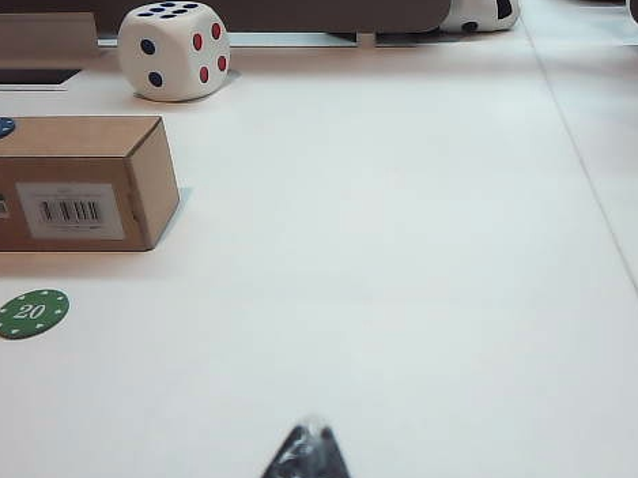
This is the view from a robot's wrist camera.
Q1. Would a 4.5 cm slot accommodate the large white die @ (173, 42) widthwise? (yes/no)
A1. no

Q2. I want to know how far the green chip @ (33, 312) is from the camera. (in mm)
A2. 347 mm

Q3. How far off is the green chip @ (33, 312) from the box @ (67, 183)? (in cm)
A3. 7.8 cm

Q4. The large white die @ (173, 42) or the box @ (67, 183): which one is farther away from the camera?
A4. the large white die

